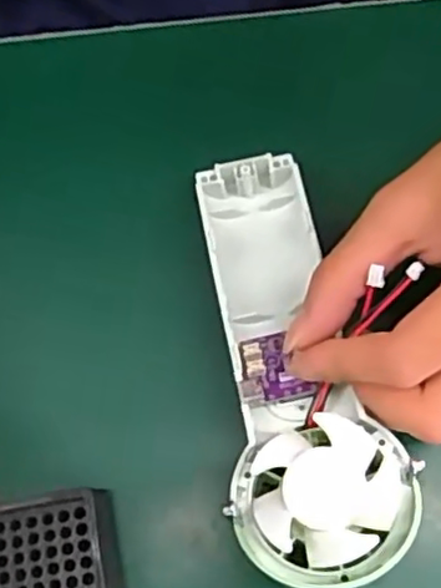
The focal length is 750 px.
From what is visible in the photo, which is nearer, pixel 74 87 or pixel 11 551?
pixel 11 551

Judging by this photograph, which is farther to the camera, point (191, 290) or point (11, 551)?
point (191, 290)

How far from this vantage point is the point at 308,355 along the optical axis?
263mm

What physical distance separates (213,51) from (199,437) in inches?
7.01

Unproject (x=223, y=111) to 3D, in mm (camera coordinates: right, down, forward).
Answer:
(2, -83, 358)

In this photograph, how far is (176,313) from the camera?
360 mm

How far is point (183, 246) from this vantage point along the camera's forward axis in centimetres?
36.2

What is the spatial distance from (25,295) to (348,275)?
6.86 inches

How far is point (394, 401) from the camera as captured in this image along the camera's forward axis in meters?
0.25

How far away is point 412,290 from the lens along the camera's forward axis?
25.0 cm

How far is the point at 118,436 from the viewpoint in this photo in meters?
0.35

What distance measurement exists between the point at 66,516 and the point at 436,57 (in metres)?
0.26

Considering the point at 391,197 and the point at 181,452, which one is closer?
the point at 391,197

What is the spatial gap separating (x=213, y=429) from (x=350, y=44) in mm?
188

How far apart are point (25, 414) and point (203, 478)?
0.09 meters

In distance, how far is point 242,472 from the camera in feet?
0.85

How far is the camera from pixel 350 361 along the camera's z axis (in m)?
0.25

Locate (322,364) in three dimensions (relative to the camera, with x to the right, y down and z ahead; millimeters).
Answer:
(36, 25, 258)

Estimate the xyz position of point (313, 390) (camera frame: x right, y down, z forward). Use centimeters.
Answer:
(3.4, 3.5, 26.8)

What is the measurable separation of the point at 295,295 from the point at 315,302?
3.4 centimetres

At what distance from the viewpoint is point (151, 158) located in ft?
1.20
